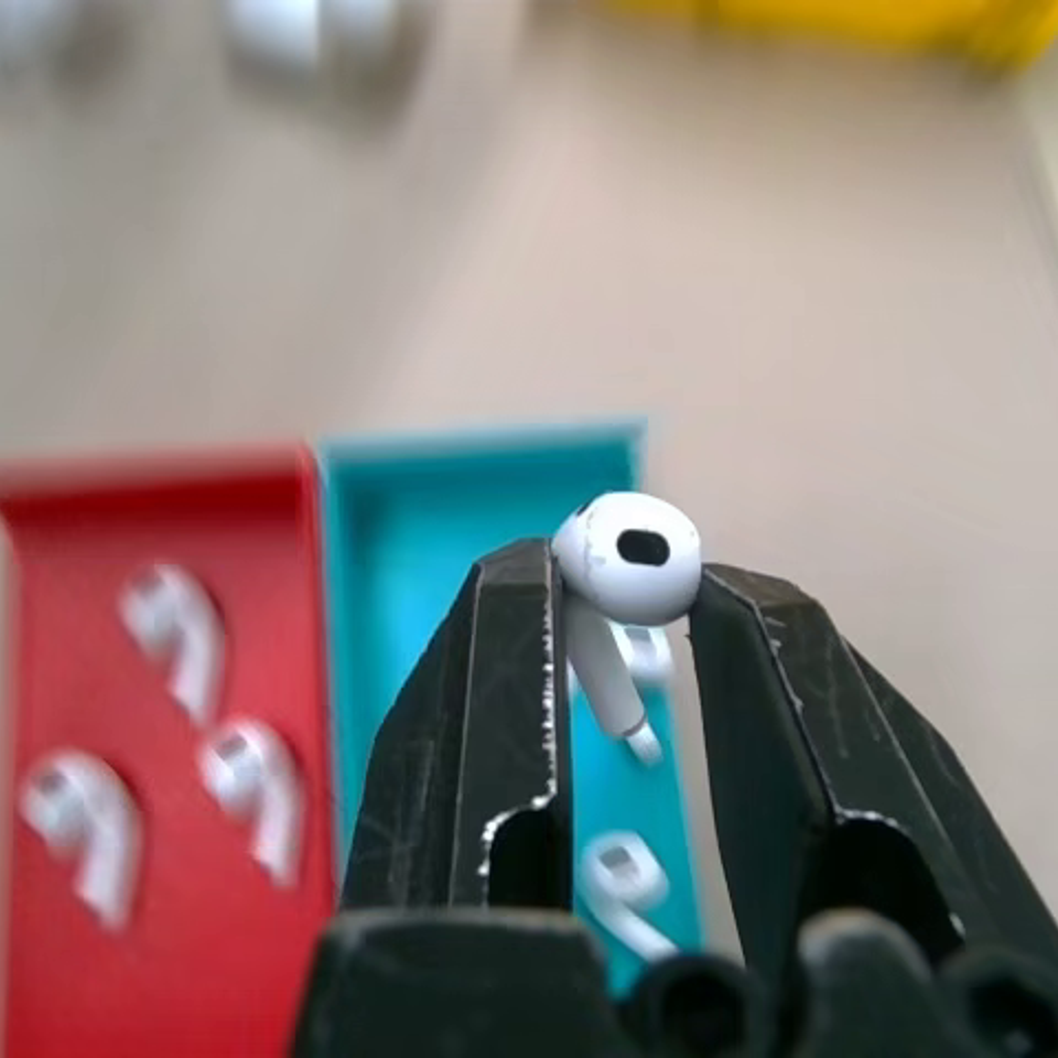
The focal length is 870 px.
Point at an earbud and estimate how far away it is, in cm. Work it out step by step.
Pixel: (76, 803)
Endpoints: (44, 761), (133, 885)
Span in pixels = √((133 - 44)² + (885 - 761)²) = 153 px
Physical span ≈ 3.1 cm
Depth = focal length · physical span / span in pixels = 870 · 3.1 / 153 = 17.6 cm
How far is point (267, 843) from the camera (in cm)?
17.5
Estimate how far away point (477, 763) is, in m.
0.06
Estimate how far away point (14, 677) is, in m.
0.18
